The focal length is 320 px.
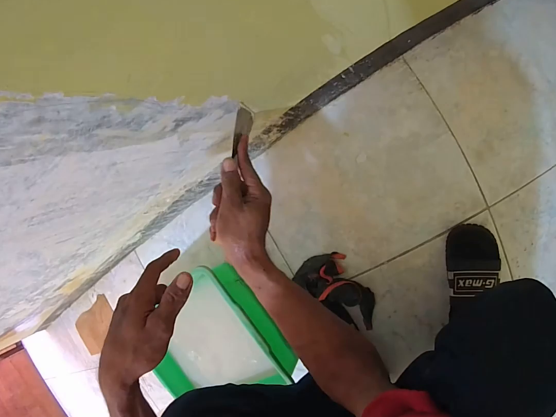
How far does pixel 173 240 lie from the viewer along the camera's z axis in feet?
2.425

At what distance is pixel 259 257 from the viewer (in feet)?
1.150

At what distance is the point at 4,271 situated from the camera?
0.316m

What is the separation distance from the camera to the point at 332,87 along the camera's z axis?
47.1 centimetres

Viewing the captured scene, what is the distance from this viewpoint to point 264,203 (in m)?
0.363

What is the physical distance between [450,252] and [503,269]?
0.366 feet

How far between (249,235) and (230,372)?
48.5 centimetres

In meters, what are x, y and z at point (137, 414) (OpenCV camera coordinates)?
(-0.131, 0.202, 0.238)

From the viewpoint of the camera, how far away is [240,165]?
0.368 meters

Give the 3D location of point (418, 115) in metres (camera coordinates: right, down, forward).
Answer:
(0.239, -0.158, 0.480)

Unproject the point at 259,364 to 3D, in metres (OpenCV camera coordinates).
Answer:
(-0.034, 0.345, 0.643)

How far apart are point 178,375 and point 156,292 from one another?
0.565 metres

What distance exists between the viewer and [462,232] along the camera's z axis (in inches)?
17.99

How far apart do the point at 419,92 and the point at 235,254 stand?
0.401 metres

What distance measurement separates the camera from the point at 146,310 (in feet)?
0.845

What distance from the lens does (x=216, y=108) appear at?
323mm
